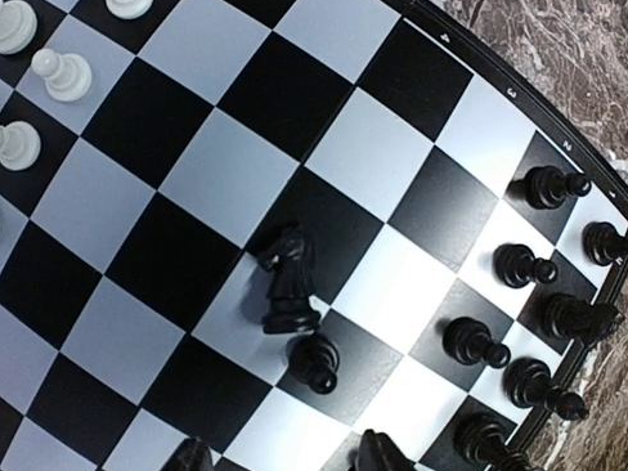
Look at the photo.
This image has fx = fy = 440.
> Depth to pixel (560, 323), please.
14.4 cm
> Roughly how far is pixel (314, 245) from pixel (348, 73) in the actual scene?
5.6 cm
> Which is nearer to us in this shot, pixel (348, 73) or pixel (66, 72)?
pixel (66, 72)
> Less than 23 cm between the lens and pixel (314, 245)? Yes or no?
yes
> How far into the scene is pixel (156, 198), counting from the camera?
12.8 cm
> Depth of pixel (10, 43) from the viewer?
11.1 cm
